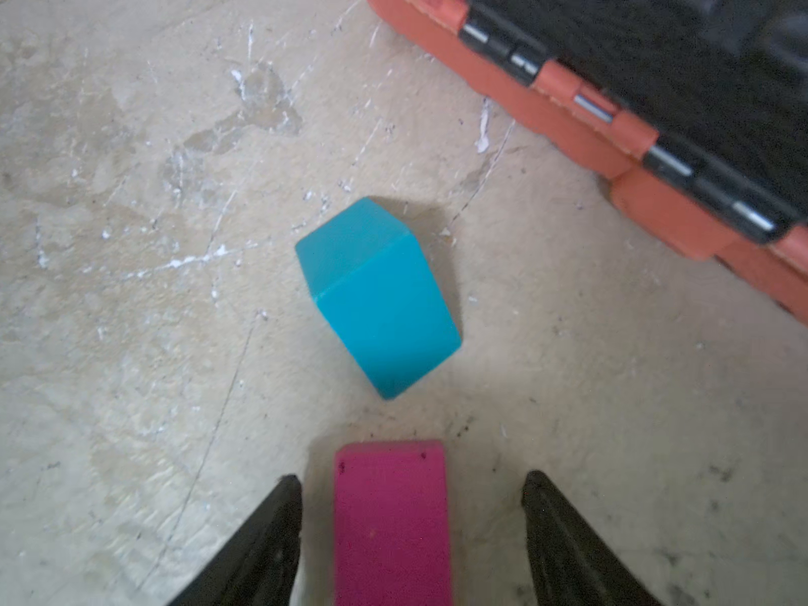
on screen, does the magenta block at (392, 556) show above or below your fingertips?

below

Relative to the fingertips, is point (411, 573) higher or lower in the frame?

lower

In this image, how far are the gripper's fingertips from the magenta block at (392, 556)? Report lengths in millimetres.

approx 14 mm

